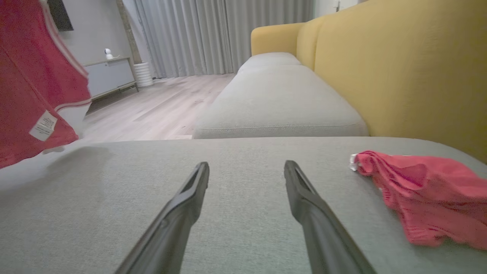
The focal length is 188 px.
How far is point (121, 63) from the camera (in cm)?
252.4
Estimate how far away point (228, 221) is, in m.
0.220
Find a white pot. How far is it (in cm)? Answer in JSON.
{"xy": [143, 74], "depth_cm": 306.7}
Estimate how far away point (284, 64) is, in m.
1.510
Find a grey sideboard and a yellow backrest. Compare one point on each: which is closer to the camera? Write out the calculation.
Grey sideboard: pixel (108, 78), depth: about 231.6 cm
Yellow backrest: pixel (400, 68), depth: about 45.5 cm
Compare the depths: 45.5 < 231.6
Closer to the camera: yellow backrest
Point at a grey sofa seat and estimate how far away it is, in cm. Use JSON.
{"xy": [266, 228], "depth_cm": 21.0}
